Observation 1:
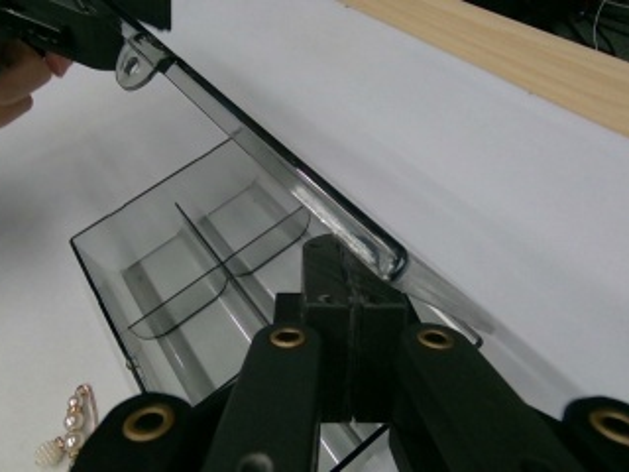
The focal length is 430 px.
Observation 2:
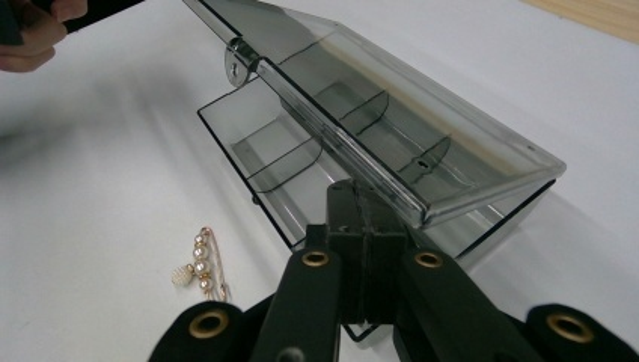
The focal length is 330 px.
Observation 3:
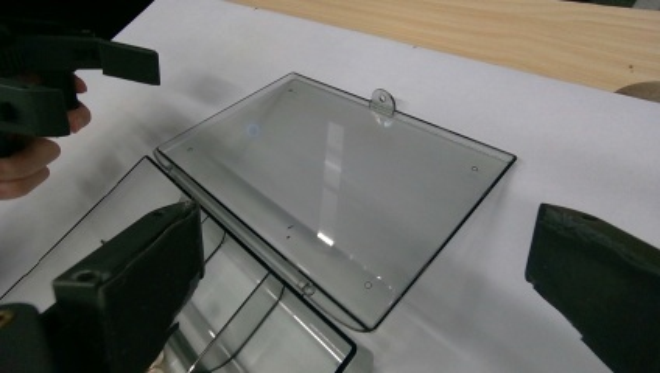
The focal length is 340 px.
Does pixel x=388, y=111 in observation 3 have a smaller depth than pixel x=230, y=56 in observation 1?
yes

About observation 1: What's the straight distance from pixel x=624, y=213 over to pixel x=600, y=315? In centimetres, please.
around 7 centimetres

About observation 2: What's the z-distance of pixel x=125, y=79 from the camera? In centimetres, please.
around 35 centimetres

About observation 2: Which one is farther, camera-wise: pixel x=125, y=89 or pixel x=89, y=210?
pixel x=125, y=89

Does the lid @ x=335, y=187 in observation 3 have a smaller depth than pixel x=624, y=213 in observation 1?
yes

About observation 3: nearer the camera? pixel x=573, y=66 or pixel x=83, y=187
pixel x=573, y=66

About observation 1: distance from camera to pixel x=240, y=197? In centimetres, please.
around 29 centimetres

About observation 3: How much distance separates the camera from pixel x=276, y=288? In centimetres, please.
around 19 centimetres

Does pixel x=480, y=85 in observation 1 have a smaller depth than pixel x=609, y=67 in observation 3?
no

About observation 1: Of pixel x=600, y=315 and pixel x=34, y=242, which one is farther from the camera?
pixel x=34, y=242

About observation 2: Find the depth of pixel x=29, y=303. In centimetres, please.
around 22 centimetres

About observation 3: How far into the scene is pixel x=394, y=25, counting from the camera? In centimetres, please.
around 31 centimetres

